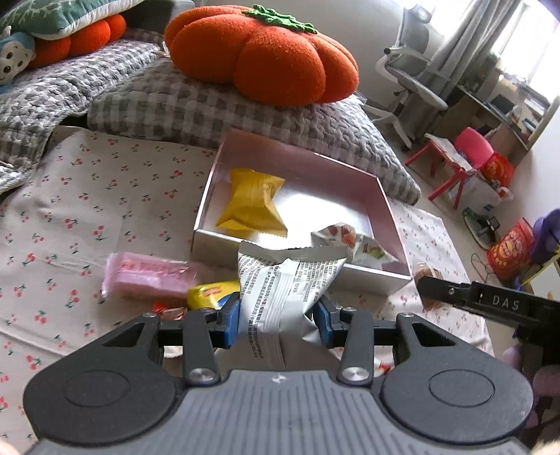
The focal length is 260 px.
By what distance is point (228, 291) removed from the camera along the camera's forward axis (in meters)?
0.214

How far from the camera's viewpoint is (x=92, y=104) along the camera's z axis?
295mm

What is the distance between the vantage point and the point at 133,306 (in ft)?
0.679

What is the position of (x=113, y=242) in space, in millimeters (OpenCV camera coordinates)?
(-172, 4, 235)

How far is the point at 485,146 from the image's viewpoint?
3.820 ft

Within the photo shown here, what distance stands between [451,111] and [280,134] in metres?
2.188

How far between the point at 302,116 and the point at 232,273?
294 mm

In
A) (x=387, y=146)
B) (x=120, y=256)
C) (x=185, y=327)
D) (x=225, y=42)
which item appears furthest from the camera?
(x=387, y=146)

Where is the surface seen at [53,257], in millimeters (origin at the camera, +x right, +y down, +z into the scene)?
(-233, 20, 196)

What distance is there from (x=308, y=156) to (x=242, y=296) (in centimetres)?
30.6

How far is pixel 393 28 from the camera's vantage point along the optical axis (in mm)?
1458

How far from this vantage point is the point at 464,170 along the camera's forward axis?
1.205m

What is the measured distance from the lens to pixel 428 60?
1190mm

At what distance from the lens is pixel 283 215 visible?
13.33 inches

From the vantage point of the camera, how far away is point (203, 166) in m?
0.342

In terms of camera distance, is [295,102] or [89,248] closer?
[89,248]

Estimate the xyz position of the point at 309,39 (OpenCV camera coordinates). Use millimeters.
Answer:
(54, -335, 344)

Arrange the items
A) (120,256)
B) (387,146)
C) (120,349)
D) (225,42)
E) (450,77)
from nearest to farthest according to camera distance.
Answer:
(120,349), (120,256), (225,42), (387,146), (450,77)

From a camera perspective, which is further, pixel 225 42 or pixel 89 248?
pixel 225 42

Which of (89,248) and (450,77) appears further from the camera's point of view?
(450,77)

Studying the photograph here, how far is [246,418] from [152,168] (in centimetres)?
34.3

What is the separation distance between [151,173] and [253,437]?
341 millimetres

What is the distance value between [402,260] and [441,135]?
2.222 metres
